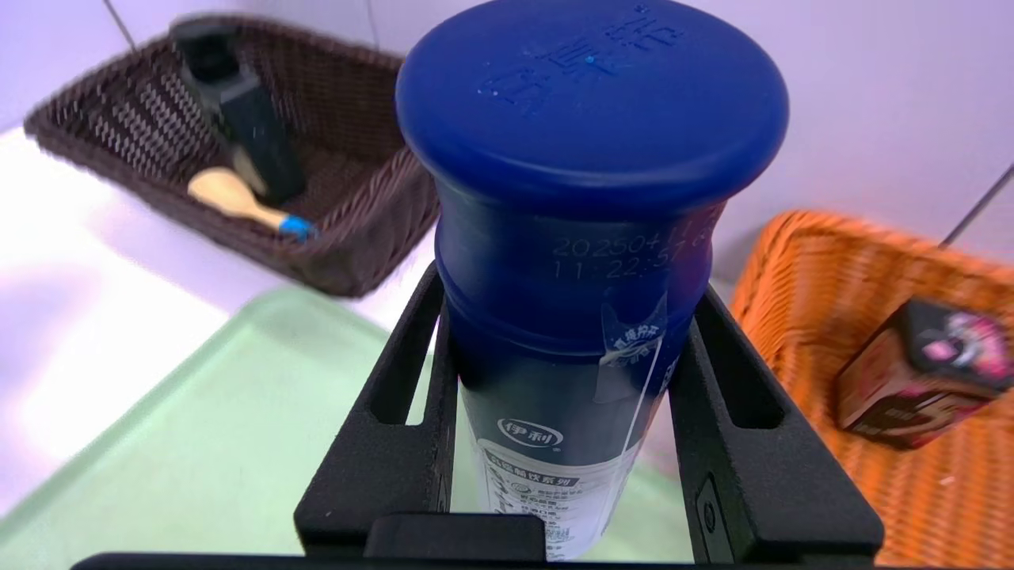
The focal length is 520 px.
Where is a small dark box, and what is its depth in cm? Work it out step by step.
Pixel: (931, 369)
Edge pixels: (885, 322), (952, 425)
Size in the image = sqrt((952 - 885)^2 + (425 - 322)^2) = 123 px
Physical size ≈ 5.8 cm
Depth = focal length * physical size / size in the image = 520 * 5.8 / 123 = 24.5 cm
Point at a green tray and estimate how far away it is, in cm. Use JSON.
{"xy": [184, 484], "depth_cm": 29.5}
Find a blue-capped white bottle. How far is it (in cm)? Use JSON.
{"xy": [592, 109], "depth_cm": 6.2}
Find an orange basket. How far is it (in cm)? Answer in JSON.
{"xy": [836, 270], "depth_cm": 30.9}
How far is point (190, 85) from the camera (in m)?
0.364
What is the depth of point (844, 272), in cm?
30.7
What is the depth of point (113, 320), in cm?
37.7
